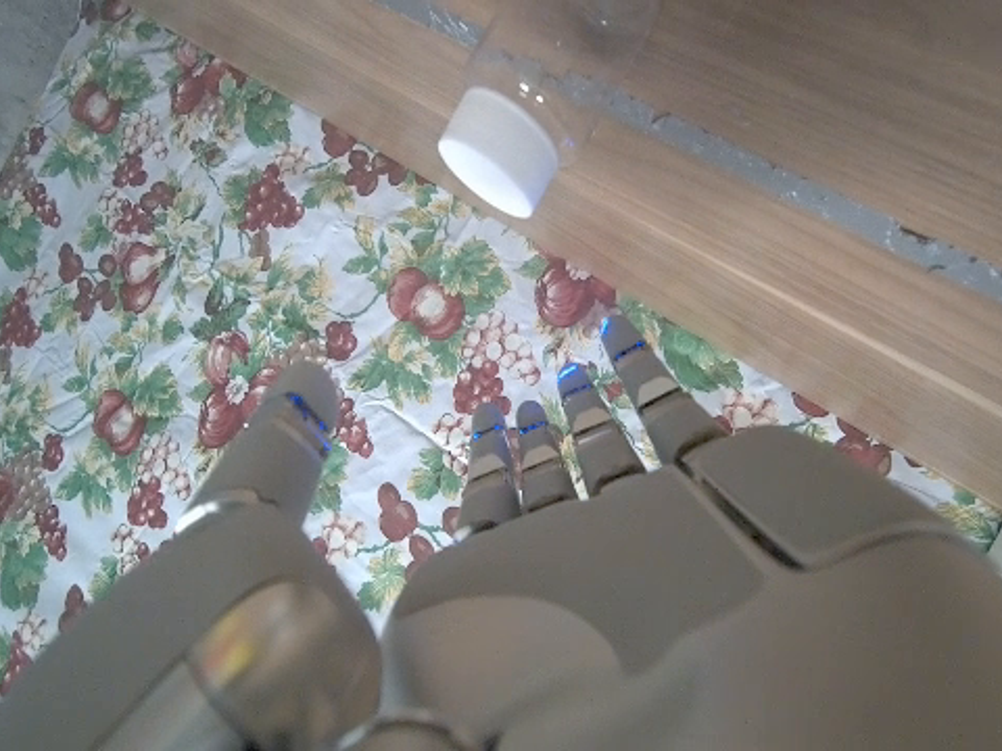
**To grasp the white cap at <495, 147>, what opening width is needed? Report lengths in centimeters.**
about 3.5 centimeters

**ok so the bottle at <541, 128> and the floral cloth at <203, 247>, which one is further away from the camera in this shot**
the floral cloth

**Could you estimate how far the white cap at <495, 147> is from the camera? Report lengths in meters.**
about 0.142 meters

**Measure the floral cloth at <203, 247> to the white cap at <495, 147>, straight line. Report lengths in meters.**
about 0.606 meters

